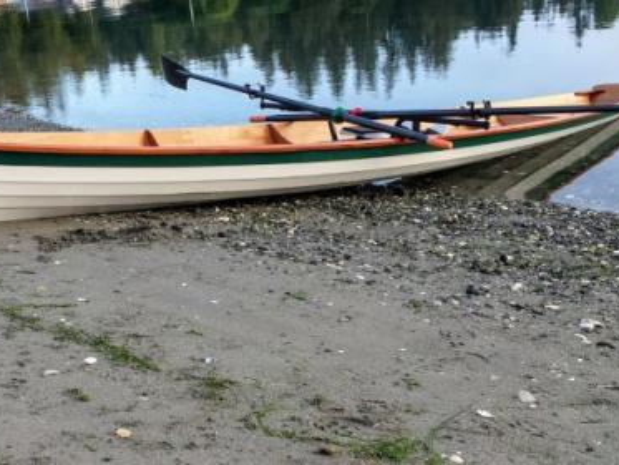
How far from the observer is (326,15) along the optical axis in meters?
38.5

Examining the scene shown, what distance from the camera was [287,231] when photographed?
11131mm

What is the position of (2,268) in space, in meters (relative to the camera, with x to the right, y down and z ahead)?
(-2.98, 0.35, 9.09)

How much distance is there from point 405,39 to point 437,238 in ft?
70.9

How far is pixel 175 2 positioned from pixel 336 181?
1541 inches

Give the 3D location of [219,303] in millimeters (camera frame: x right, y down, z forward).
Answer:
(-790, 622, 8366)

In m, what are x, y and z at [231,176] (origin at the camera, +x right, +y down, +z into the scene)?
(-0.97, -0.69, 11.80)

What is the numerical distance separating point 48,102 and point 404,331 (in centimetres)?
1860

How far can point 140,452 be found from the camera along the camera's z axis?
545cm

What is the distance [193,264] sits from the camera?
375 inches

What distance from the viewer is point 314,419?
20.0ft

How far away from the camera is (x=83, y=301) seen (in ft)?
26.7

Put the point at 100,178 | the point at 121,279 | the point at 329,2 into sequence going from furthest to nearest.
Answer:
the point at 329,2 > the point at 100,178 > the point at 121,279

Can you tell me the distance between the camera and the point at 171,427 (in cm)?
579

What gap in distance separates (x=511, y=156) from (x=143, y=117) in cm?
948

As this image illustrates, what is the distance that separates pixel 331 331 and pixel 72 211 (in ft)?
15.2

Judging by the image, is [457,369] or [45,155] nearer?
[457,369]

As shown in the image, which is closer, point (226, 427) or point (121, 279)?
point (226, 427)

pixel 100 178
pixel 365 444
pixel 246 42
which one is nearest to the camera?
pixel 365 444

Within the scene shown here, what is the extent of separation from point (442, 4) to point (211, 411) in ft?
121

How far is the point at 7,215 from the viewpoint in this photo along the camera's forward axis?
10.7 metres

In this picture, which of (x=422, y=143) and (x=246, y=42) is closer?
(x=422, y=143)

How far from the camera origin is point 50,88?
87.0ft
